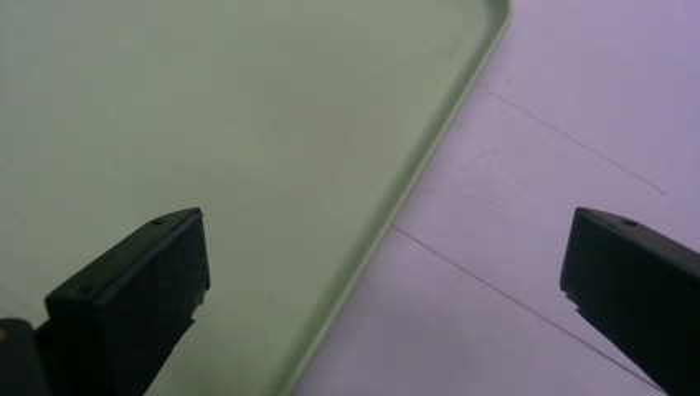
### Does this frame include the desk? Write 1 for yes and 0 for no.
1

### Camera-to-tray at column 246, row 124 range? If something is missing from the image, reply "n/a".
Around 6.2 inches.

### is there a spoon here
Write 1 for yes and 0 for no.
0

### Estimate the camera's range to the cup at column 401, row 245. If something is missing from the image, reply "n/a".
n/a

